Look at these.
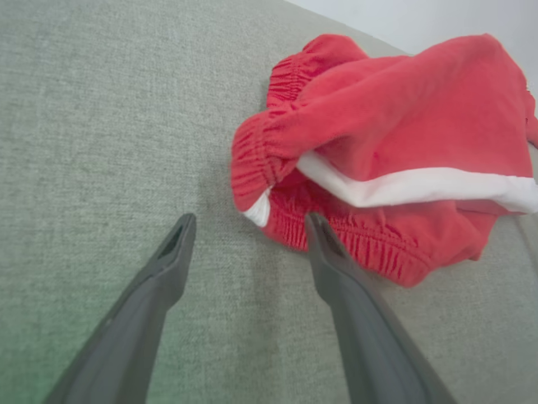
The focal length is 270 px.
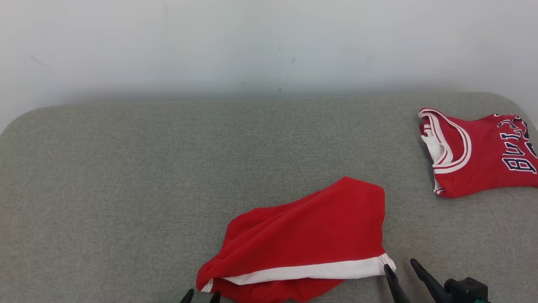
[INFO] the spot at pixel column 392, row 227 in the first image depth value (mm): 137
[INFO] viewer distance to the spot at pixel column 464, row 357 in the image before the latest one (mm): 149
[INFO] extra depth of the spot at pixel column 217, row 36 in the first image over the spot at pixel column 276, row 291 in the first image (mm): 80
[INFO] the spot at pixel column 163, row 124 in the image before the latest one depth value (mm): 129
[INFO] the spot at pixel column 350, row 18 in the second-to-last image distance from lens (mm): 592
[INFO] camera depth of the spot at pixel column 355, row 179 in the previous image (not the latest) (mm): 129
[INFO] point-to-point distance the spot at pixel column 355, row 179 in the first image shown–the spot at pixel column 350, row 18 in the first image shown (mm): 612
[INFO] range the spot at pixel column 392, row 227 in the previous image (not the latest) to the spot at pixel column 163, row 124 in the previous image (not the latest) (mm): 123
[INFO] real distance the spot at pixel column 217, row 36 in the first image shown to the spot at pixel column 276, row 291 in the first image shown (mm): 180
